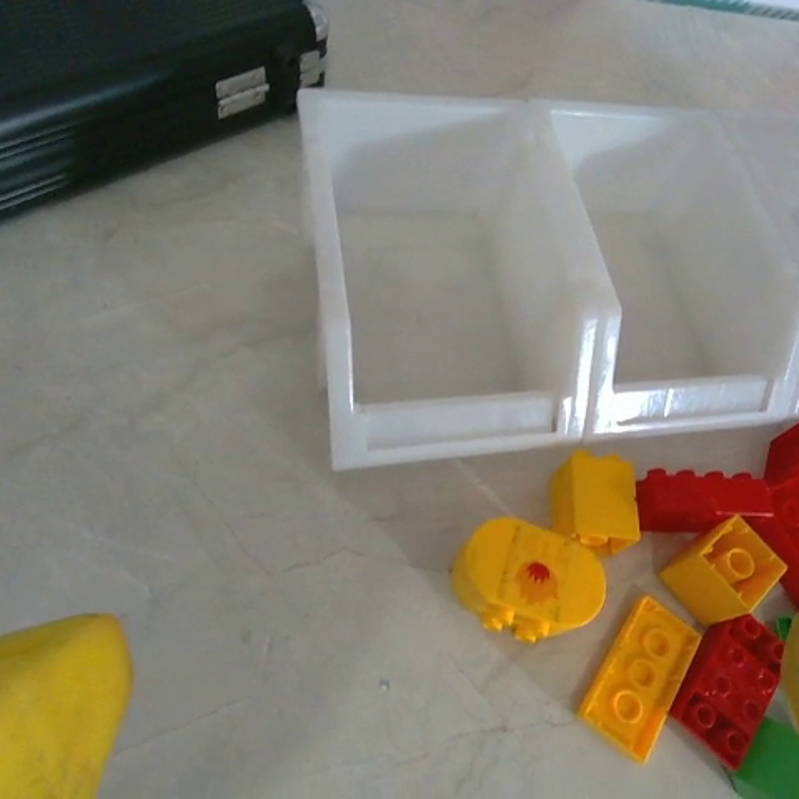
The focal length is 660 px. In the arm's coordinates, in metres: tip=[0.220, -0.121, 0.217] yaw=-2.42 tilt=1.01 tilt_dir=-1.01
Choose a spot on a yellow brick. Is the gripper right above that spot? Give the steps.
Yellow brick: pixel (631, 694)
Going straight down, the gripper lands at: (335, 739)
Error right in the image ≈ 0.124 m
Error up in the image ≈ 0.017 m
Image right, in the arm's axes = (cos(yaw), sin(yaw)) = (cos(-2.42), sin(-2.42)) = (-0.751, -0.661)
Image up, in the arm's axes = (-sin(yaw), cos(yaw)) = (0.661, -0.751)
Move = error right · image right + error up · image up = 0.124 · (-0.751, -0.661) + 0.017 · (0.661, -0.751) = (-0.082, -0.095) m
Target = tip + move = (0.220, -0.121) + (-0.082, -0.095) = (0.138, -0.216) m
Distance to move = √((-0.082)² + (-0.095)²) = 0.125 m
Lined up (within 0.02 m)? 0.125 ≥ 0.02, so no
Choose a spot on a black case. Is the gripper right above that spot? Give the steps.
Black case: pixel (54, 95)
Going straight down, the gripper lands at: (335, 739)
Error right in the image ≈ -0.157 m
Error up in the image ≈ 0.261 m
Image right, in the arm's axes = (cos(yaw), sin(yaw)) = (cos(-2.42), sin(-2.42)) = (-0.751, -0.661)
Image up, in the arm's axes = (-sin(yaw), cos(yaw)) = (0.661, -0.751)
Move = error right · image right + error up · image up = -0.157 · (-0.751, -0.661) + 0.261 · (0.661, -0.751) = (0.290, -0.092) m
Target = tip + move = (0.220, -0.121) + (0.290, -0.092) = (0.510, -0.213) m
Distance to move = √(0.290² + (-0.092)²) = 0.304 m
Lined up (within 0.02 m)? 0.304 ≥ 0.02, so no
